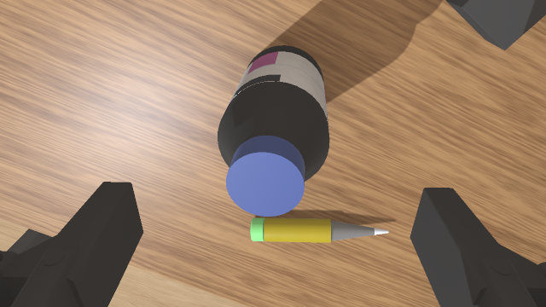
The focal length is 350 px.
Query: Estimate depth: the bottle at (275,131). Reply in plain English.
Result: Along the camera's viewing axis, the bottle at (275,131) is 6 in out.
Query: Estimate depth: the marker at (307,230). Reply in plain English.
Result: Along the camera's viewing axis, the marker at (307,230) is 11 in out.
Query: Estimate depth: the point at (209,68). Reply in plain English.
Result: Along the camera's viewing axis, the point at (209,68) is 9 in out.
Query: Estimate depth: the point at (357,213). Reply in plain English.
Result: Along the camera's viewing axis, the point at (357,213) is 11 in out.
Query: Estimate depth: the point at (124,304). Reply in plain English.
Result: Along the camera's viewing axis, the point at (124,304) is 75 in out.
